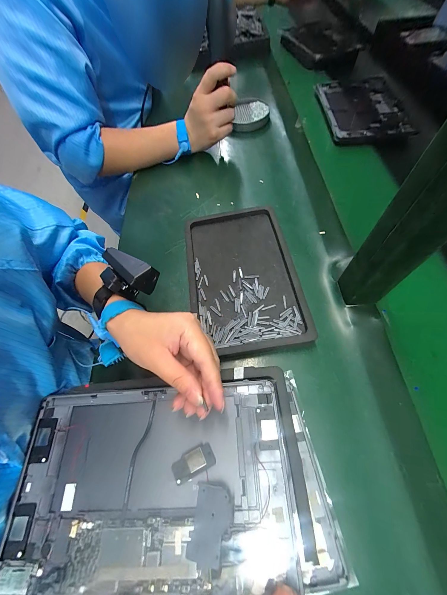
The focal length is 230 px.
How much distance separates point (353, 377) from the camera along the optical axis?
0.901ft

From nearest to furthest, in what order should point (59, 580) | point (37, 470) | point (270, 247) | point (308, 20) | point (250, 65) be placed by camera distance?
point (59, 580) → point (37, 470) → point (270, 247) → point (250, 65) → point (308, 20)

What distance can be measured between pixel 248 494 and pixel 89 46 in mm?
705

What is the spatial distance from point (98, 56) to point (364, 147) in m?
0.549

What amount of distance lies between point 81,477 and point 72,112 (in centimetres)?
55.9

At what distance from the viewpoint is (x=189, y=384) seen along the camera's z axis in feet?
0.660

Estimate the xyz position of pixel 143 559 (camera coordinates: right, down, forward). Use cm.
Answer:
(-6.6, 21.6, 18.3)

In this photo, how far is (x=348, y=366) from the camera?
0.928 ft

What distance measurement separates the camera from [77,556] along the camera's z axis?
0.189 m

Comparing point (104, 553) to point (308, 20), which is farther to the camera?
point (308, 20)

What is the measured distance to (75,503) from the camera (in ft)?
0.681

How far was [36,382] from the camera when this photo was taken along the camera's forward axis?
236 millimetres

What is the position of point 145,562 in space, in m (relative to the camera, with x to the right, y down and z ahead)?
(-0.063, 0.218, 0.181)

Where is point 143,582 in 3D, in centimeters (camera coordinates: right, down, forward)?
(-6.4, 22.8, 17.7)

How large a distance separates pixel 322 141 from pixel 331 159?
0.048 meters

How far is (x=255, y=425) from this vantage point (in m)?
0.224

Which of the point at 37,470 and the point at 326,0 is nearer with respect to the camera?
the point at 37,470

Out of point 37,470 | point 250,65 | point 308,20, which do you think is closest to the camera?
point 37,470

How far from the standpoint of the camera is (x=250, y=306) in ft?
1.051

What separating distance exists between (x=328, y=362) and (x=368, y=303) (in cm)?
9.8

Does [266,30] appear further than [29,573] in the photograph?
Yes

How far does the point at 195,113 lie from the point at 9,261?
412 mm

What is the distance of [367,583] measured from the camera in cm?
19.3
